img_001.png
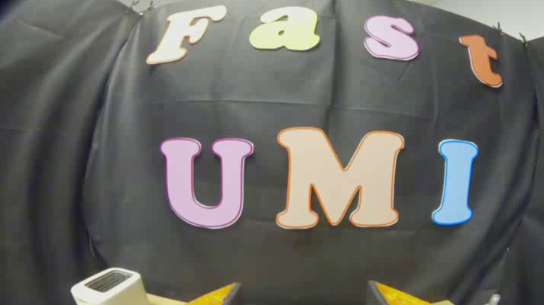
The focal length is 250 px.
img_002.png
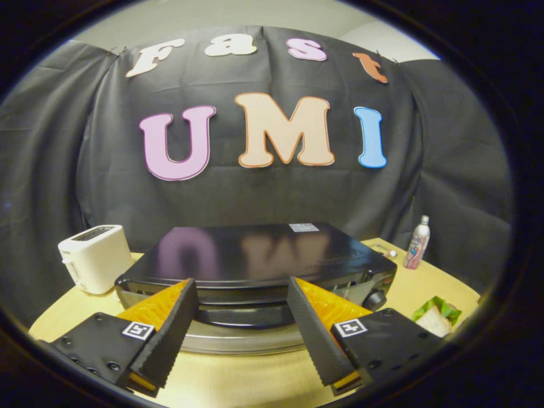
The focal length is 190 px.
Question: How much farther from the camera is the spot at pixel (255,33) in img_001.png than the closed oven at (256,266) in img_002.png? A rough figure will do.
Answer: 23 in.

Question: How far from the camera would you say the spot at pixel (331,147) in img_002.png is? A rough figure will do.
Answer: 26 in.

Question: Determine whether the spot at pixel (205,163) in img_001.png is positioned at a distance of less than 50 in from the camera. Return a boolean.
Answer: True

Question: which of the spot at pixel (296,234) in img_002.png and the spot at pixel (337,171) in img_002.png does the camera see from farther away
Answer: The spot at pixel (337,171) in img_002.png.

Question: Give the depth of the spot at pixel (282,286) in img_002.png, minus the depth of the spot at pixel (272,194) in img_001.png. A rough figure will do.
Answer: -21 in.

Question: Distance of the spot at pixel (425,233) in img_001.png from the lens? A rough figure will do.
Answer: 25 in.

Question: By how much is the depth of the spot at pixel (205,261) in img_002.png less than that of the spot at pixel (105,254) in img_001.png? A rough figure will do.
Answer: 22 in.

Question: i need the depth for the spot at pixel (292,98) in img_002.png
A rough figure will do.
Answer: 23 in.

